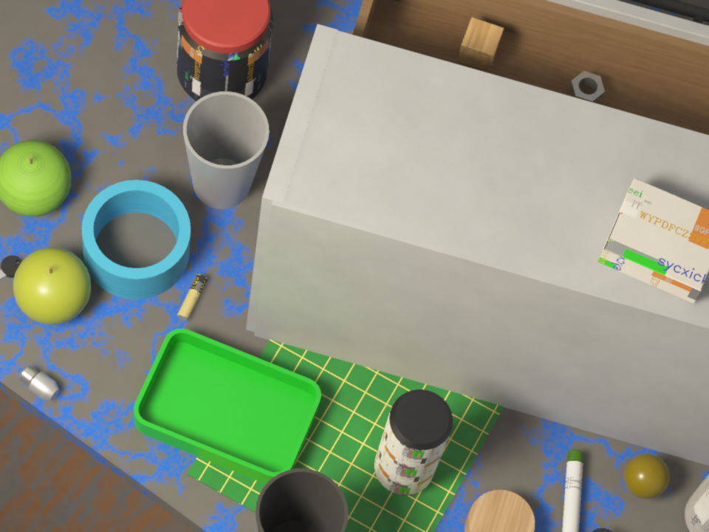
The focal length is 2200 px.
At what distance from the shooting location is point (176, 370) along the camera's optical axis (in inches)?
76.75

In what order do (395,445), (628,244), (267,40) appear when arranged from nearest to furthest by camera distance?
(628,244), (395,445), (267,40)

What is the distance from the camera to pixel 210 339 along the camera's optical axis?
1.939 metres

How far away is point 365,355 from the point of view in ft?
6.385

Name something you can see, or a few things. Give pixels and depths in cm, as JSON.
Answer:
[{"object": "cup", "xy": [224, 142], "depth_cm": 201.2}, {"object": "ball", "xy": [646, 476], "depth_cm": 191.5}]

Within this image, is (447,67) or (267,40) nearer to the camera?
(447,67)

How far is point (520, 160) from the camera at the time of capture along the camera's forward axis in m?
1.750

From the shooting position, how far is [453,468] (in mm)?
1940

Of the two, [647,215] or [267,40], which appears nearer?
[647,215]

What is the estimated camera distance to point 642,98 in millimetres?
1880

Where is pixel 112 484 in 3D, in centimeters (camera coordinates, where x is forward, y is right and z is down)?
(284.2, -31.2, 28.2)

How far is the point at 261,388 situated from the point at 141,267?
0.521ft

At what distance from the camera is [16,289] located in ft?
6.311

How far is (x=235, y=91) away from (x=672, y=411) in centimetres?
49.9

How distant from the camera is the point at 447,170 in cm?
174.1

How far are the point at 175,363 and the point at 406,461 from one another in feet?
0.802

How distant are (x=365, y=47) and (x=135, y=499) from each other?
119.8 centimetres

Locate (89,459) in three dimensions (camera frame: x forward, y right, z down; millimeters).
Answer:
(2852, -343, 250)
